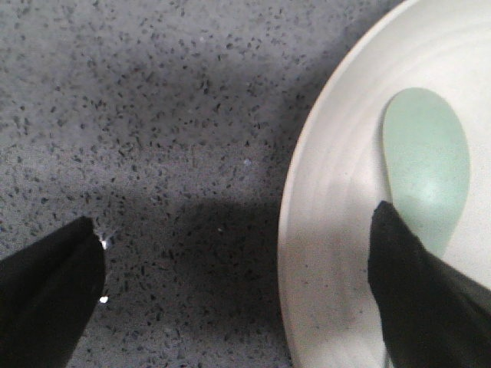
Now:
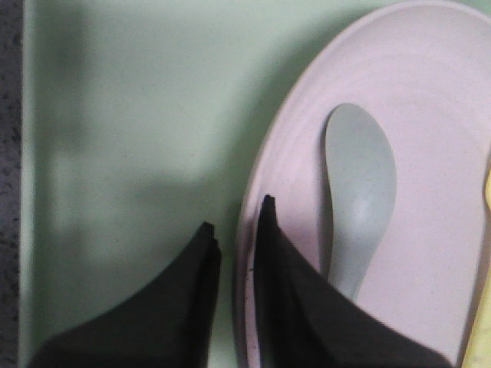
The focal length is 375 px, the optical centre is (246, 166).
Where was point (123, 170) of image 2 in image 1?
out of view
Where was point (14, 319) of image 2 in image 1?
out of view
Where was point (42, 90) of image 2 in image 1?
out of view
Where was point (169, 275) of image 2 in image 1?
on the gripper
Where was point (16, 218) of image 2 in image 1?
out of view
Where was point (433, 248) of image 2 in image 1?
out of view
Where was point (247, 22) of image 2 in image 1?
out of view
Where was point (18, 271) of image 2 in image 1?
out of view
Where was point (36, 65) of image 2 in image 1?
out of view
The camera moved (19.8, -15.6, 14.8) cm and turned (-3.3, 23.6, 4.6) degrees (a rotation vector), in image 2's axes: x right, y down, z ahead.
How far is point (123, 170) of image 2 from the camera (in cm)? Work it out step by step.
Same point in image 1: out of view, so can't triangulate
Estimated depth ≈ 12.0 cm
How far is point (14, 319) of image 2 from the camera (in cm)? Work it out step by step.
Same point in image 1: out of view, so can't triangulate
Estimated depth ≈ 10.6 cm
